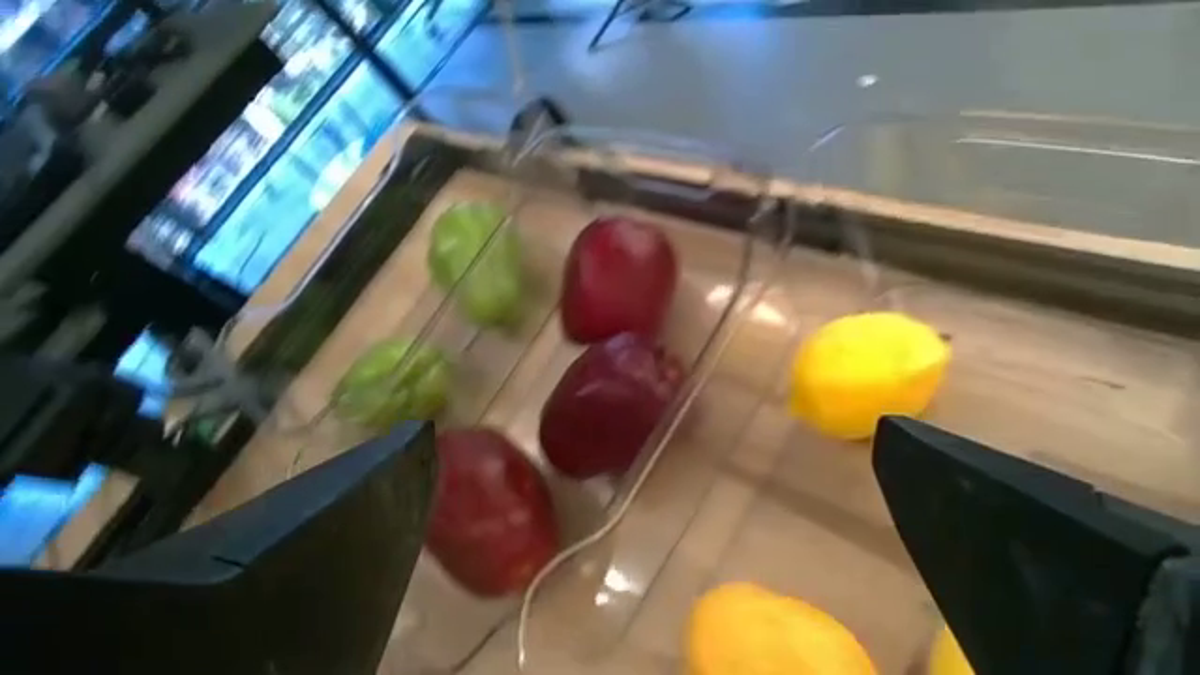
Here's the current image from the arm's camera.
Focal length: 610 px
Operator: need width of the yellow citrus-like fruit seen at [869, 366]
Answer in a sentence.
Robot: For the yellow citrus-like fruit seen at [869, 366], the width is 5.7 cm.
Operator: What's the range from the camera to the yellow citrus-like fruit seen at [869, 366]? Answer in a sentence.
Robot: From where the picture was taken, the yellow citrus-like fruit seen at [869, 366] is about 25.7 cm away.
